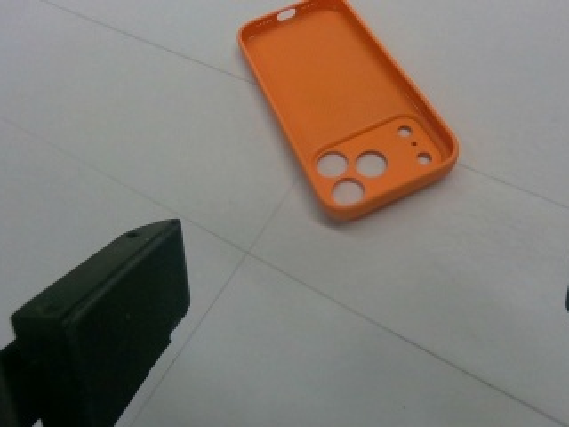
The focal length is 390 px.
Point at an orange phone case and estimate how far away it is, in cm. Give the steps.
Location: (370, 137)
Opposite edges: (285, 130), (400, 71)
Size in the image = √((400 - 285)² + (130 - 71)²) = 129 px
Physical size ≈ 7.6 cm
Depth = focal length · physical size / size in the image = 390 · 7.6 / 129 = 23.0 cm
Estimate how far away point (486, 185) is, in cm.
19.6
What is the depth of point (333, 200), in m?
0.198
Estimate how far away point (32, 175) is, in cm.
22.1
